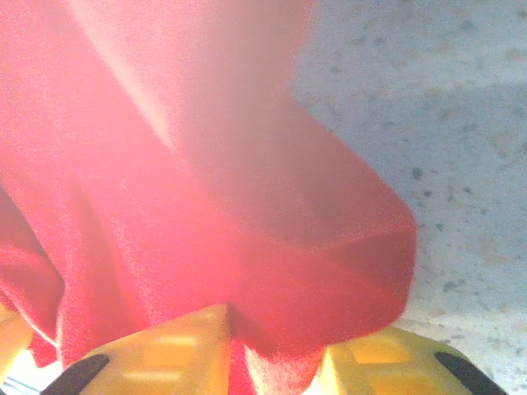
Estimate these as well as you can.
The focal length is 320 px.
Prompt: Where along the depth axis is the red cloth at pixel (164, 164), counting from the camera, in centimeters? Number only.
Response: 9.4

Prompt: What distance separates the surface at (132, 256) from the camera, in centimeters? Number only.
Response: 11.5

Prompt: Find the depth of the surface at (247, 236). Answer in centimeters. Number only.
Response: 8.8

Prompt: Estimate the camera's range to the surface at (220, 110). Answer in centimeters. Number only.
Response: 7.7

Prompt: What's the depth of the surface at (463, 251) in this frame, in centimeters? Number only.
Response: 7.0

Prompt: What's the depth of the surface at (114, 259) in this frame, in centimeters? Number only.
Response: 12.4

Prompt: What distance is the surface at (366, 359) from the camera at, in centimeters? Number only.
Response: 7.1

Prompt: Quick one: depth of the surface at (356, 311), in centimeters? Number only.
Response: 7.8

